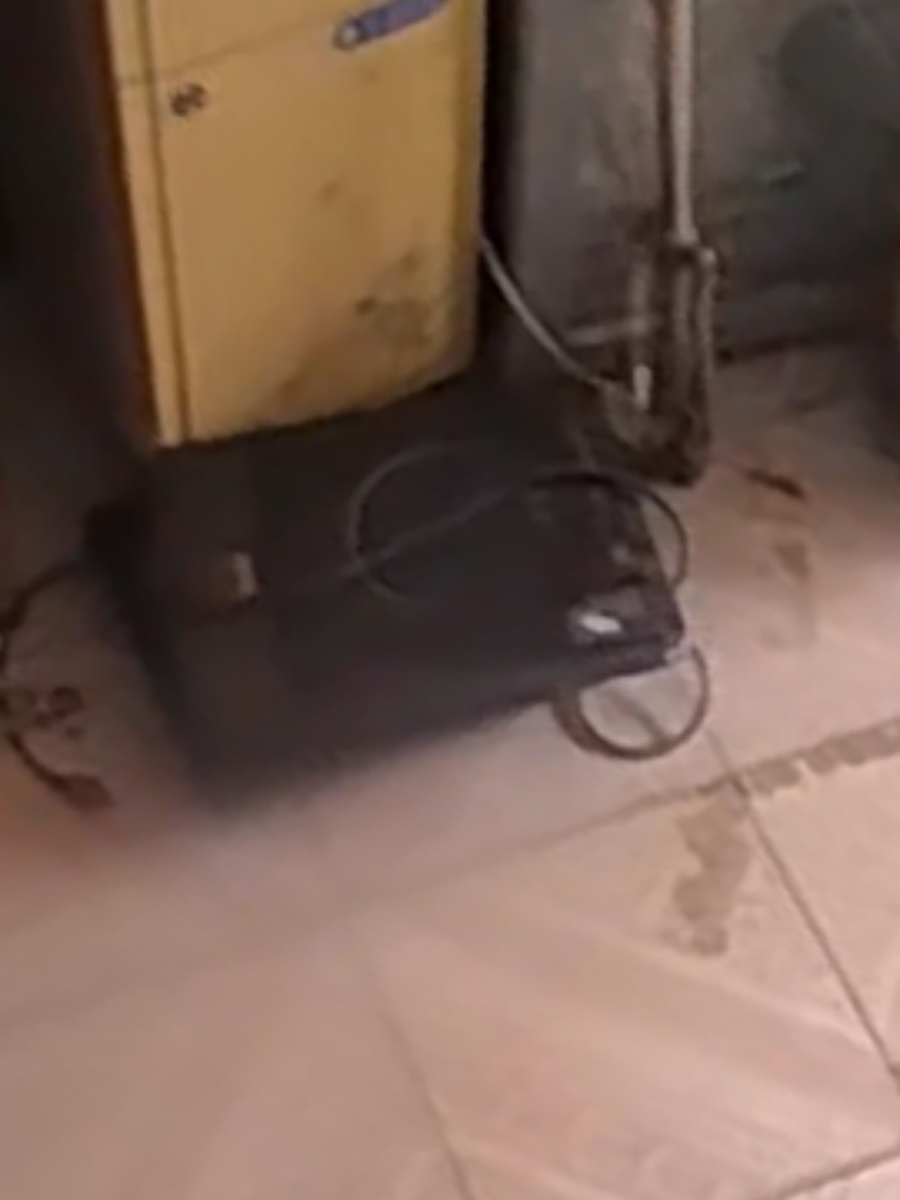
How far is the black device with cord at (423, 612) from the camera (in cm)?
172.8
